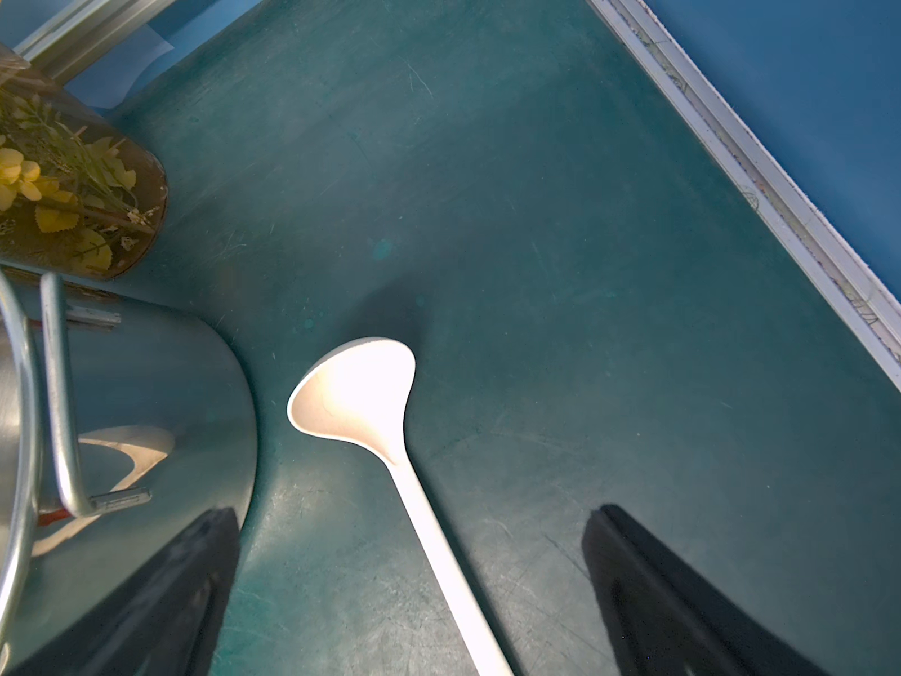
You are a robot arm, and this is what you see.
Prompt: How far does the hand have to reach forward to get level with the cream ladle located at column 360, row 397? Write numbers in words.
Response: Sixteen centimetres

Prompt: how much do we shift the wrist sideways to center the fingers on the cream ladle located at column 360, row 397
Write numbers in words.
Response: Left by three centimetres

